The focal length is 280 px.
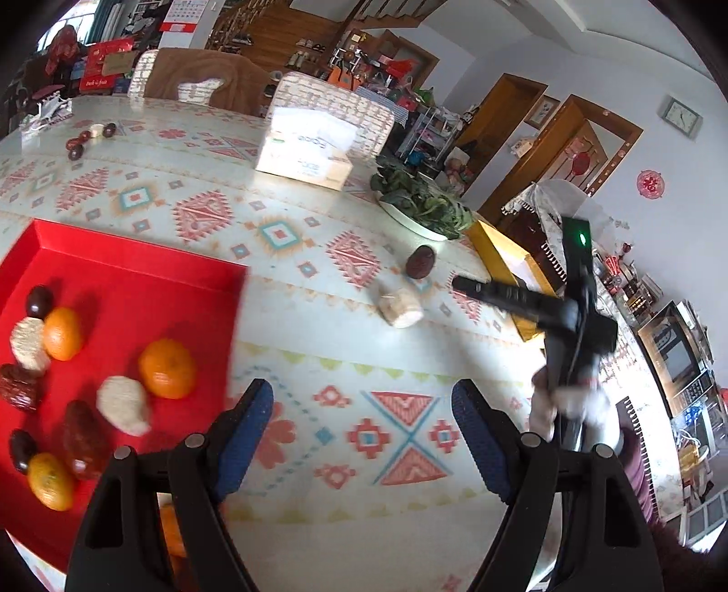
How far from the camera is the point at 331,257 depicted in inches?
12.26

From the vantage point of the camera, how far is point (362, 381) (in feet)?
0.752

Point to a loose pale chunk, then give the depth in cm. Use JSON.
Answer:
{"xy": [400, 307], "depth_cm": 27.0}

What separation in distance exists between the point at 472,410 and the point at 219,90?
0.943 metres

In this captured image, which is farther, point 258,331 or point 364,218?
point 364,218

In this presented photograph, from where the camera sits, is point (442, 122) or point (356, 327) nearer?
point (356, 327)

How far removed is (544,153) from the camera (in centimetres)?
211.7

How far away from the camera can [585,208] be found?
1.238 m

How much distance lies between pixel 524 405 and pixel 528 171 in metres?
2.903

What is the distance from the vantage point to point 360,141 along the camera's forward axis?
831 millimetres

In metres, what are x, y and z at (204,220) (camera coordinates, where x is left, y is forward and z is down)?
(0.168, 0.253, -0.092)

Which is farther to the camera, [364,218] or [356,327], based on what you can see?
[364,218]

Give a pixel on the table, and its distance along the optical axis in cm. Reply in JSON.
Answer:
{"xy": [319, 364], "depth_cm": 21.9}

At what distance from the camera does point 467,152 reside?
3281mm

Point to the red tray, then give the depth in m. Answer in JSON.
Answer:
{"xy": [137, 269], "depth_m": 0.174}

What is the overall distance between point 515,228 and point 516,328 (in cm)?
159.7

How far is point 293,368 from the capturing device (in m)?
0.206

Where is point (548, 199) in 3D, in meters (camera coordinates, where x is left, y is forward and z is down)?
(-1.239, 1.467, -0.719)

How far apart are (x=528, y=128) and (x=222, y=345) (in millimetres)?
3382

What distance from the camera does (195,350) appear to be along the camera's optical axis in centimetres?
17.1
